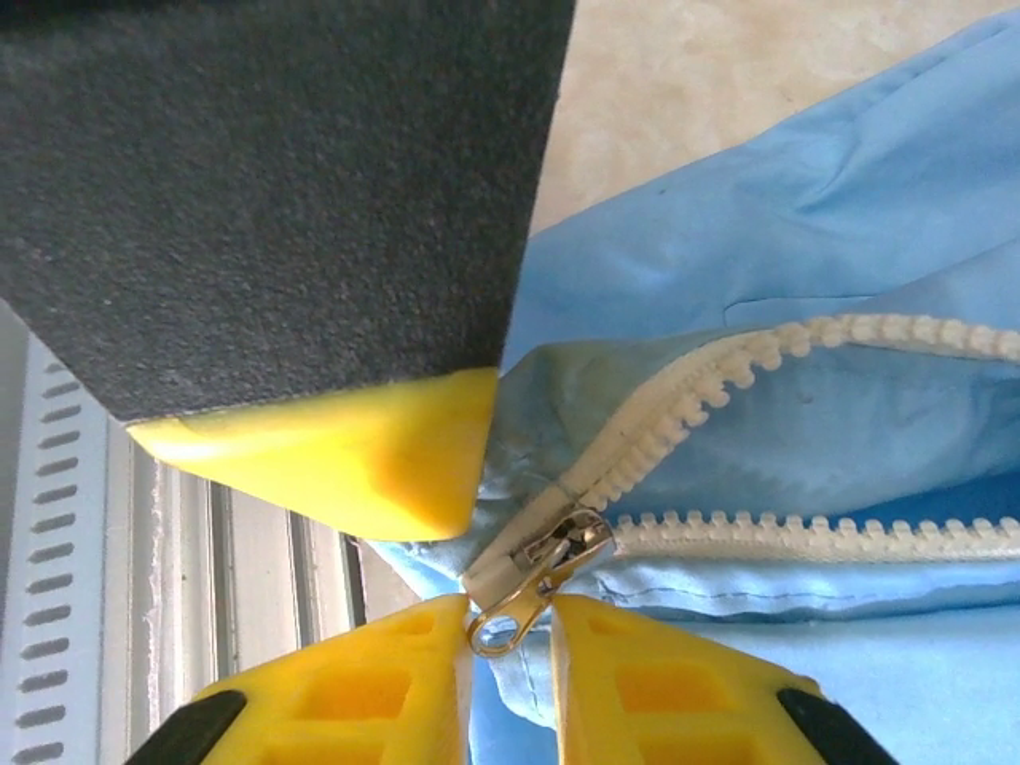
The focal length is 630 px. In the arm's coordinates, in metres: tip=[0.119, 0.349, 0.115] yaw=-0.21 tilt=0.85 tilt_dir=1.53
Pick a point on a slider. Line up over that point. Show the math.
Slider: pixel (549, 549)
Where the gripper would land: (518, 626)
Offset right in the image ≈ 0.005 m
Offset up in the image ≈ 0.011 m
Image right, in the arm's axes = (cos(yaw), sin(yaw)) = (cos(-0.21), sin(-0.21)) = (0.978, -0.208)
Image up, in the arm's axes = (-sin(yaw), cos(yaw)) = (0.208, 0.978)
Move = offset right × image right + offset up × image up = 0.005 × (0.978, -0.208) + 0.011 × (0.208, 0.978) = (0.007, 0.010) m
Goal = tip + move = (0.119, 0.349) + (0.007, 0.010) = (0.126, 0.359) m
Length of the move = √(0.007² + 0.010²) = 0.012 m
Already lined up (within 0.02 m)? 0.012 < 0.02, so yes
